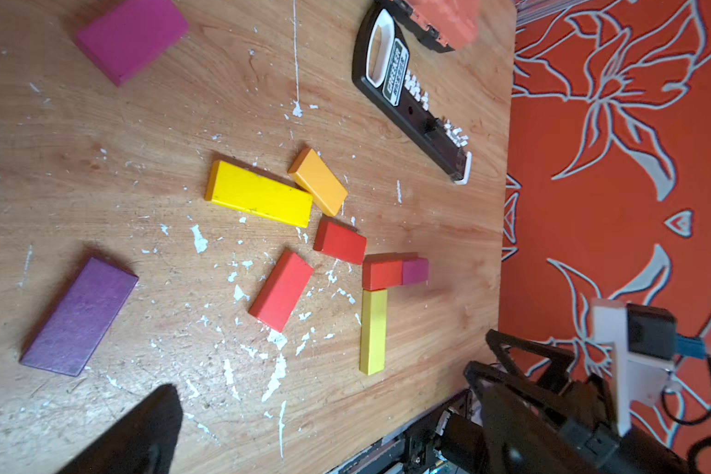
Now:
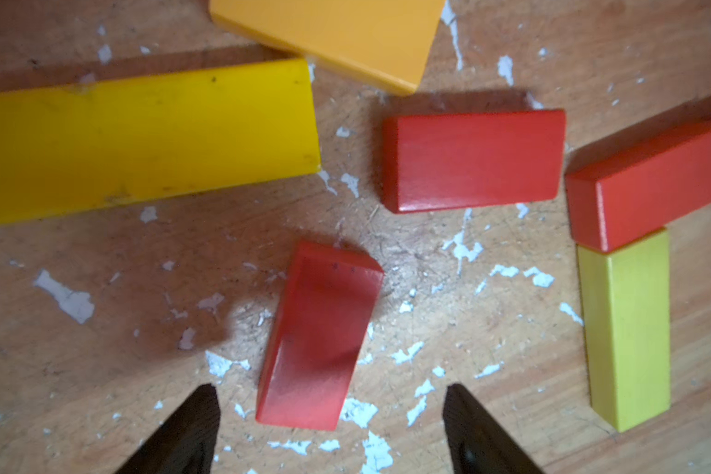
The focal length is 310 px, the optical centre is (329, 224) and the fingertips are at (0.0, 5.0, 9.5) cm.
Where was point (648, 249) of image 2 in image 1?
[381, 294]
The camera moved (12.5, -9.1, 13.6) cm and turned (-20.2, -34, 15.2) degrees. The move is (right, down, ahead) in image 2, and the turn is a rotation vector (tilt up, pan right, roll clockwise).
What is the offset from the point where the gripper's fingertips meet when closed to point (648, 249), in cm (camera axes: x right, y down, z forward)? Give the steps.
Same point in image 1: (381, 294)
Lens distortion: small, but non-square pixels can throw off triangulation
Depth by eye ~ 12.2 cm
Right of the camera = (x - centre x) * depth / focal length = (648 - 329) * 12.2 / 310 = 12.6 cm
Down from the camera = (y - centre y) * depth / focal length = (249 - 224) * 12.2 / 310 = 1.0 cm
From the fingertips = (right, down, depth) - fingertips = (12.6, 1.0, 12.2) - (0.0, 5.0, 9.5) = (12.6, -4.0, 2.7) cm
Between the fingers? no
